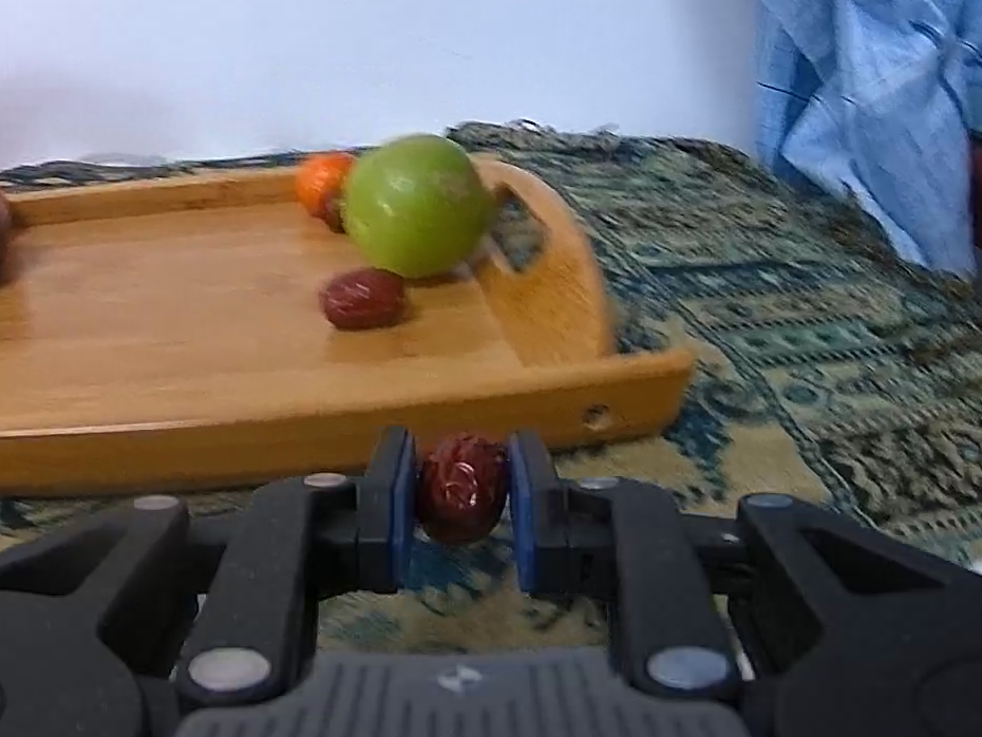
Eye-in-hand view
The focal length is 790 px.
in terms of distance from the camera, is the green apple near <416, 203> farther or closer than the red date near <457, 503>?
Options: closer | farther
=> farther
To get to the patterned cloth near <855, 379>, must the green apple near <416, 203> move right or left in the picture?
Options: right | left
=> right
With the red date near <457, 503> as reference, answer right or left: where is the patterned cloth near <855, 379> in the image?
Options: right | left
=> right
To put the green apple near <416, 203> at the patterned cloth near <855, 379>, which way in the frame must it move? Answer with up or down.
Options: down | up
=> down
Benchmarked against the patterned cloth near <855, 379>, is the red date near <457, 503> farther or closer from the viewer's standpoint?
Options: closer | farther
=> closer
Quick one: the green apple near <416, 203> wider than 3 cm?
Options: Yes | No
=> Yes
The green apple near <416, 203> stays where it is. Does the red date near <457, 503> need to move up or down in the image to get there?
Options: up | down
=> up
